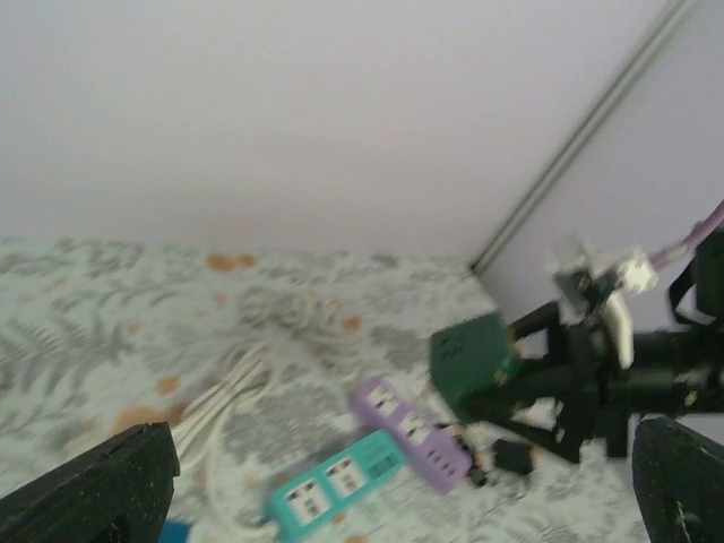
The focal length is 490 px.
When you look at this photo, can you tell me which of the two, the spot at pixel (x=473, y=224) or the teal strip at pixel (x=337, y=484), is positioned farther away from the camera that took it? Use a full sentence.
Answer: Of the spot at pixel (x=473, y=224) and the teal strip at pixel (x=337, y=484), the camera is farther from the spot at pixel (x=473, y=224).
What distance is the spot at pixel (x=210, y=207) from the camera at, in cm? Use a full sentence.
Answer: The distance from the camera to the spot at pixel (x=210, y=207) is 65.4 centimeters.
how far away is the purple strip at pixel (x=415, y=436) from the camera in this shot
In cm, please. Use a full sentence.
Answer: The camera is separated from the purple strip at pixel (x=415, y=436) by 57.8 centimeters.
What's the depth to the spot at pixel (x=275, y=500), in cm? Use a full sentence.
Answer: In camera coordinates, the spot at pixel (x=275, y=500) has a depth of 45.5 centimeters.
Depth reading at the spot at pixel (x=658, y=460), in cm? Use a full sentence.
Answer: The depth of the spot at pixel (x=658, y=460) is 8.1 centimeters.
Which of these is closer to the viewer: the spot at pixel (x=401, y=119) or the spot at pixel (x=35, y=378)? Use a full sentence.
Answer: Of the spot at pixel (x=401, y=119) and the spot at pixel (x=35, y=378), the one in front from the camera's view is the spot at pixel (x=35, y=378).
